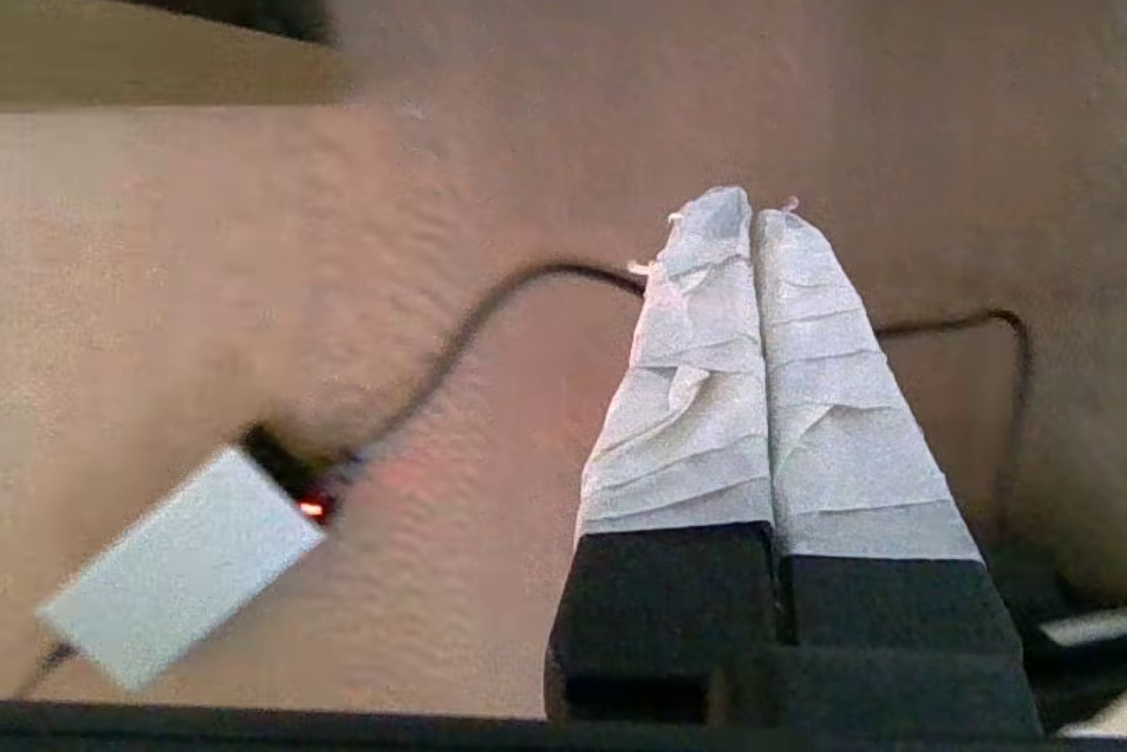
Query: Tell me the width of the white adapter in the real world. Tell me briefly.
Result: Measured across, the white adapter comes to 10.5cm.
